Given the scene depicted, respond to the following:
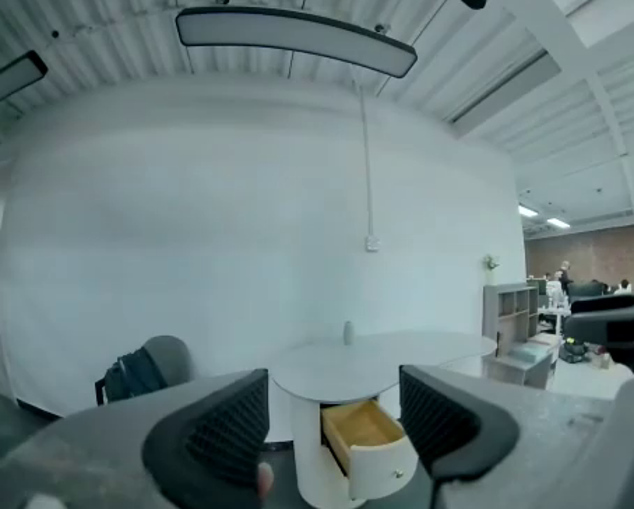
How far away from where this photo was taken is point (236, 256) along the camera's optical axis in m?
1.117

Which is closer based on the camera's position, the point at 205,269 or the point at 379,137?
the point at 205,269

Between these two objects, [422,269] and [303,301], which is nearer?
[303,301]

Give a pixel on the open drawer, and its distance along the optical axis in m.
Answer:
(366, 442), 0.582 m

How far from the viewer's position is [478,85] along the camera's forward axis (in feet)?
3.735

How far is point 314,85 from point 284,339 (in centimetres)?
178.0

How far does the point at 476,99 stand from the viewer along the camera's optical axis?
1.282 m

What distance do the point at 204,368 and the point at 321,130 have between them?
1.643 m

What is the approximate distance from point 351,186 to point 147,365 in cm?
157.1

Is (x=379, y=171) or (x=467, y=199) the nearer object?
(x=379, y=171)

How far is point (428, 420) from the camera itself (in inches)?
2.91

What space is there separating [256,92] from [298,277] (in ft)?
4.291

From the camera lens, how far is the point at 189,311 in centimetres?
103.0

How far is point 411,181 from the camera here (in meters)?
1.428

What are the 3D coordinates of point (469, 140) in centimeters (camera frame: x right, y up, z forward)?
(153.5, 117.5, 167.6)

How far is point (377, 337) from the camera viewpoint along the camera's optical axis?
1192 millimetres

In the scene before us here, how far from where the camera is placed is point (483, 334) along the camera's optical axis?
4.609 feet

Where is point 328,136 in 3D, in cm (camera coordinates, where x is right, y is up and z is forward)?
(7.4, 80.8, 132.4)
